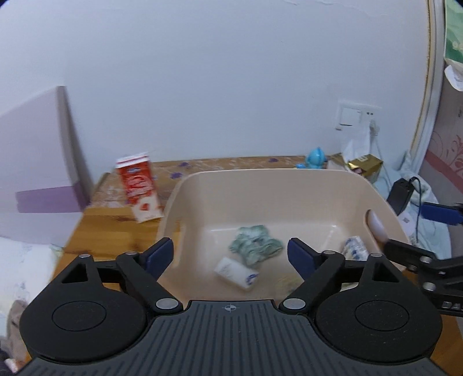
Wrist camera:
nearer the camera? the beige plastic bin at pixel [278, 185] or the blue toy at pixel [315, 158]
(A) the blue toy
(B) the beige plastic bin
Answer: (B)
